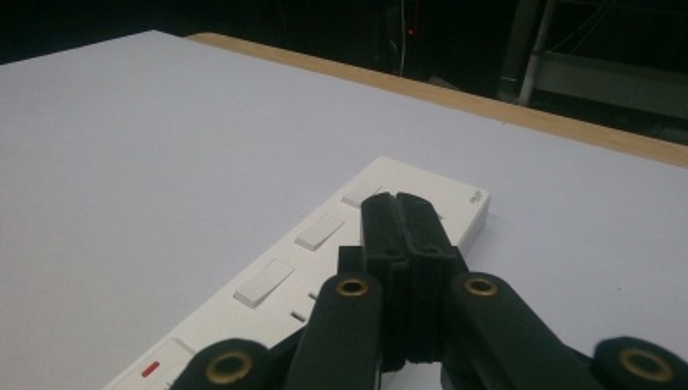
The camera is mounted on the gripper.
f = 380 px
What's the camera depth reading for the strip near x=288, y=260? (Unit: meters) Digits only.
Answer: 0.202
Depth reading at point x=78, y=343? (Unit: meters) Digits only.
Answer: 0.189
I'd like to know the distance between the strip near x=288, y=260 and point x=653, y=20. (Unit: meters) Digits only.
Answer: 1.958
I'd like the distance from the camera to point x=653, y=20. (Unit: meters) Digits only.
Answer: 1.499
